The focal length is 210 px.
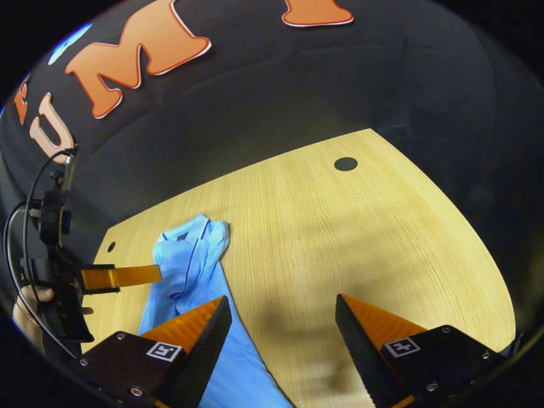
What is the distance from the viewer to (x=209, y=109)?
0.426 meters

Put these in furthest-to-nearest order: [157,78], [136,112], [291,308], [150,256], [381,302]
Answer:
[150,256] > [136,112] > [157,78] > [291,308] > [381,302]

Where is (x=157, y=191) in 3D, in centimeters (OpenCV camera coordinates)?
(-38.2, -5.2, 61.3)

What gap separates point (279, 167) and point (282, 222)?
220mm

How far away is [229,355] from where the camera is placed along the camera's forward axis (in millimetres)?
206

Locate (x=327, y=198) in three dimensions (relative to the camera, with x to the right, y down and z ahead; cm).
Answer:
(10.7, -1.3, 39.1)

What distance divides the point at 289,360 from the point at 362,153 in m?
0.502

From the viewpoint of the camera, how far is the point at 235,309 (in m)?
0.272

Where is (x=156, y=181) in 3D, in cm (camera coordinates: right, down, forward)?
(-36.8, -8.4, 57.9)

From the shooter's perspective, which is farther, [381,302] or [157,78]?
[157,78]

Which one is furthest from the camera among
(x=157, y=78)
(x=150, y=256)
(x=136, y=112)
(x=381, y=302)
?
(x=150, y=256)

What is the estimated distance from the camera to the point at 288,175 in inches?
19.73

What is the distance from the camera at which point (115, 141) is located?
42.6cm

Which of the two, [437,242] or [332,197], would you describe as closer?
[437,242]

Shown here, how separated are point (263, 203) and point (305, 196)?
0.310 feet

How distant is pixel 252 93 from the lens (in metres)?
0.410

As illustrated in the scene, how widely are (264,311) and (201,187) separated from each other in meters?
0.481

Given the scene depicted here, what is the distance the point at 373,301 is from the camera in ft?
0.690

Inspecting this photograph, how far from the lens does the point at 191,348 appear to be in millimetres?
70

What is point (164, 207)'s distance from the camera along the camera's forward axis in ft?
2.059

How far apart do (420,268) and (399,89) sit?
50.9 centimetres

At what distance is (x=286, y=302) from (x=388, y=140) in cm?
60.6
